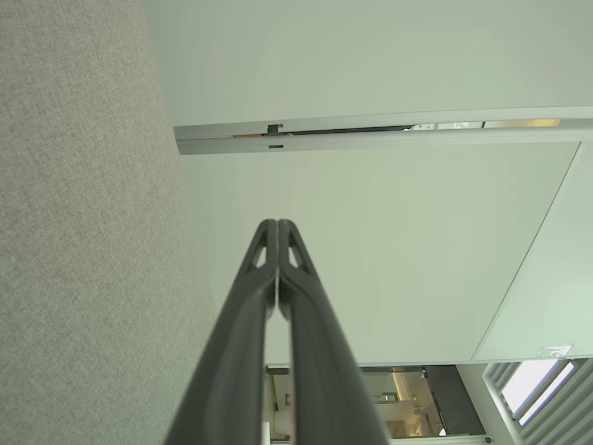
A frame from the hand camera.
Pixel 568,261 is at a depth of 99 cm.
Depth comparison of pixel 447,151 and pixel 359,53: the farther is pixel 447,151.
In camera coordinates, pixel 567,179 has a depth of 82 cm.
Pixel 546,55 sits 64 cm from the camera.
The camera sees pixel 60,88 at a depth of 17 cm.
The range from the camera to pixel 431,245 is 94 cm.
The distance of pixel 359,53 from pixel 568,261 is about 94 cm.
